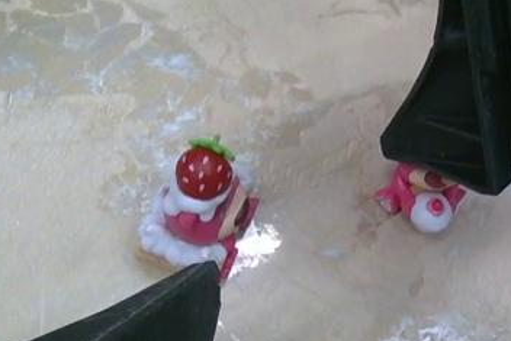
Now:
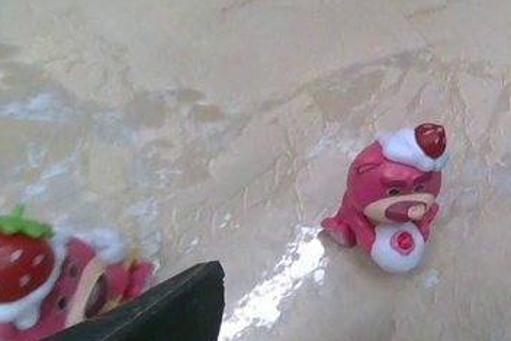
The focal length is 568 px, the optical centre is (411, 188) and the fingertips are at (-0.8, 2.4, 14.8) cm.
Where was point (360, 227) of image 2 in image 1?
[404, 192]
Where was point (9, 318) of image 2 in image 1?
[199, 211]
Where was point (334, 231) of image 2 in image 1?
[384, 200]
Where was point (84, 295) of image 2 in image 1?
[235, 209]
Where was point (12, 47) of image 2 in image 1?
[160, 13]
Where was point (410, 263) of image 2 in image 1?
[439, 224]
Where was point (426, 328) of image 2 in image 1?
[444, 287]
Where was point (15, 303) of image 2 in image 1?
[206, 202]
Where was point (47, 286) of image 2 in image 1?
[225, 195]
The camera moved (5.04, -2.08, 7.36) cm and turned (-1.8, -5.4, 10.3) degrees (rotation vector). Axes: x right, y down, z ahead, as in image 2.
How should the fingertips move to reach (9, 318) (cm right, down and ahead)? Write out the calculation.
In image 1: (199, 211)
Lens distortion: small
Corrected for the turn = (199, 211) rotated by (1.8, 5.4, -10.3) degrees = (264, 224)
Disparity in x = 264 - 9 = 255 px
Pixels from centre = 264 - 411 = -147 px
Depth = (focal length * move right - pixels from centre * move ahead) / disparity = (568 * 5.04 - (-147) * 7.36) / 255 = (2862.72 - (-1081.92)) / 255 = 3944.64 / 255 = 15.5 cm
Right of the camera = (x - centre x) * depth / focal length = (9 - 411) * 15.5 / 568 = -11.0 cm
Down from the camera = (y - centre y) * depth / focal length = (318 - 188) * 15.5 / 568 = 3.5 cm
Offset = (right, down, depth) - fingertips = (-11.0, 3.5, 15.5) - (-0.8, 2.4, 14.8) = (-10.2, 1.1, 0.7) cm
If I closed now, would that point be between the fingertips? no
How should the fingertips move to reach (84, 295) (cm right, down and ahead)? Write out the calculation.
In image 1: (235, 209)
Lens distortion: small
Corrected for the turn = (235, 209) rotated by (1.8, 5.4, -10.3) degrees = (297, 217)
Disparity in x = 297 - 84 = 213 px
Pixels from centre = 297 - 411 = -114 px
Depth = (focal length * move right - pixels from centre * move ahead) / disparity = (568 * 5.04 - (-114) * 7.36) / 213 = (2862.72 - (-839.04)) / 213 = 3701.76 / 213 = 17.4 cm
Right of the camera = (x - centre x) * depth / focal length = (84 - 411) * 17.4 / 568 = -10.0 cm
Down from the camera = (y - centre y) * depth / focal length = (295 - 188) * 17.4 / 568 = 3.3 cm
Offset = (right, down, depth) - fingertips = (-10.0, 3.3, 17.4) - (-0.8, 2.4, 14.8) = (-9.2, 0.9, 2.6) cm
If I closed now, would that point be between the fingertips? no
